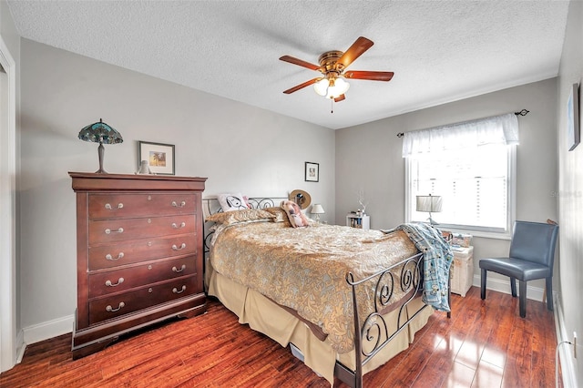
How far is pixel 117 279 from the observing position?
6.91 feet

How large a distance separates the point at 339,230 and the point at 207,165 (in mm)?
2020

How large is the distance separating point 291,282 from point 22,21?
3047 millimetres

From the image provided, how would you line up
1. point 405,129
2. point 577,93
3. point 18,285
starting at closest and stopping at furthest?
point 577,93, point 18,285, point 405,129

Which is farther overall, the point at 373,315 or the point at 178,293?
the point at 178,293

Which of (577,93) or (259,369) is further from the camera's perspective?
(259,369)

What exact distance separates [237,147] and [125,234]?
2006mm

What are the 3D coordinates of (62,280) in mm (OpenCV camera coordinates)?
(-2253, 856, 2342)

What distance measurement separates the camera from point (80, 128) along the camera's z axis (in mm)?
2434

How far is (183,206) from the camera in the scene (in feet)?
8.14

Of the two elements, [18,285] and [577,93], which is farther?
[18,285]

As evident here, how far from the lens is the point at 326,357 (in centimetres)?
155

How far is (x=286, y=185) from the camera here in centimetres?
441

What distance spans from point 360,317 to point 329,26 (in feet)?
7.36

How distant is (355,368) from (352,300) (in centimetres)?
42

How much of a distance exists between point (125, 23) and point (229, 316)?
2900mm

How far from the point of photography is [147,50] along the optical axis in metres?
2.37

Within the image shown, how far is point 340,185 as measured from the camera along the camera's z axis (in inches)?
206

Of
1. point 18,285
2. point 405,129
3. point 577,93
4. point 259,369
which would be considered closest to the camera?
point 577,93

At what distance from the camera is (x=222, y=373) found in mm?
1741

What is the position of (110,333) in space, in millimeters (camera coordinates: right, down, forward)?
(-1547, 1196, 2037)

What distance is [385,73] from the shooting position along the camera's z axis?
2.16m

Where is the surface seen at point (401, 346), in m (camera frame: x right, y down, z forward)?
(0.89, 1.23, 1.92)
